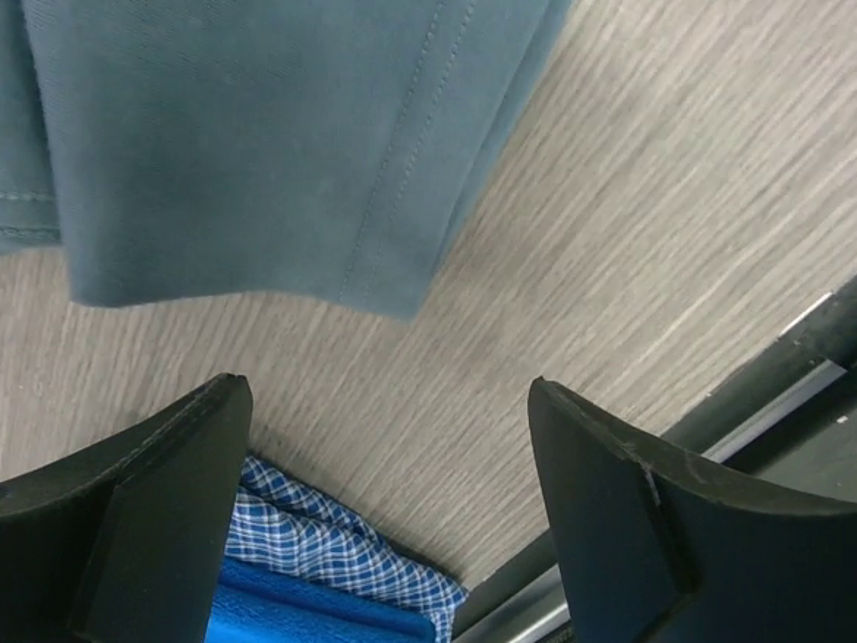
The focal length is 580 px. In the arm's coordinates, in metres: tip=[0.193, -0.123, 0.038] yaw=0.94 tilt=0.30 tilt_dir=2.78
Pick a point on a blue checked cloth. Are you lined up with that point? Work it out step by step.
Blue checked cloth: pixel (290, 530)
Where the gripper would land: (396, 323)
Gap right in the picture ≈ -0.034 m
Gap up in the picture ≈ -0.069 m
Picture right, in the arm's axes = (cos(yaw), sin(yaw)) = (cos(0.94), sin(0.94)) = (0.590, 0.808)
Picture up, in the arm's axes = (-sin(yaw), cos(yaw)) = (-0.808, 0.590)
Move = gap right × picture right + gap up × picture up = -0.034 × (0.590, 0.808) + (-0.069) × (-0.808, 0.590) = (0.036, -0.068) m
New position = tip + move = (0.193, -0.123) + (0.036, -0.068) = (0.229, -0.191) m
Distance to move = √(0.036² + (-0.068)²) = 0.077 m
Lined up (within 0.02 m)? 0.077 ≥ 0.02, so no
